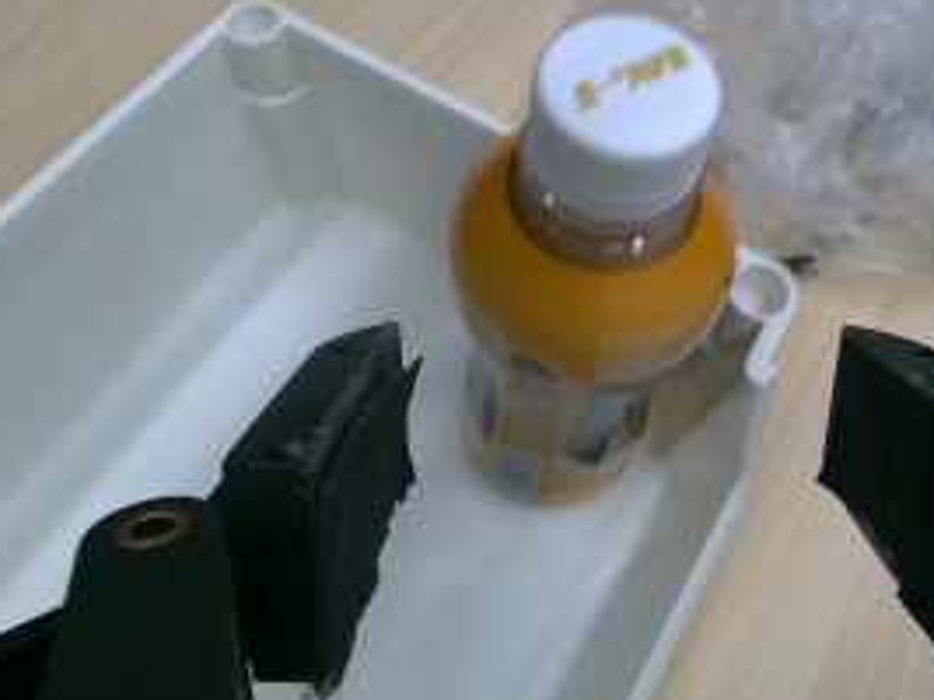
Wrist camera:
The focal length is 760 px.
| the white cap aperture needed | 0.028 m |
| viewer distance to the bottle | 0.128 m |
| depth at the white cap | 0.116 m |
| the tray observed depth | 0.236 m |
